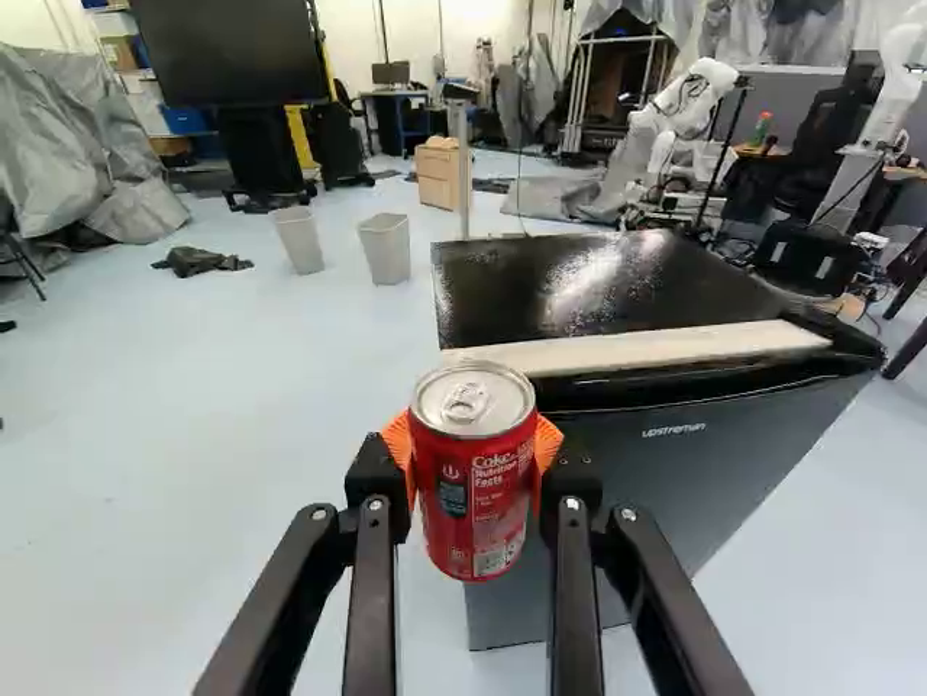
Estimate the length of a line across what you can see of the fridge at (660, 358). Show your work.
Physical span ≈ 53.4 cm
Opposite edges: (522, 238), (789, 470)
Span in the image = sqrt((789 - 522)^2 + (470 - 238)^2) = 354 px
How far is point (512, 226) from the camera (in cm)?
318.4
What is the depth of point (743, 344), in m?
0.373
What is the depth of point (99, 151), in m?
2.657
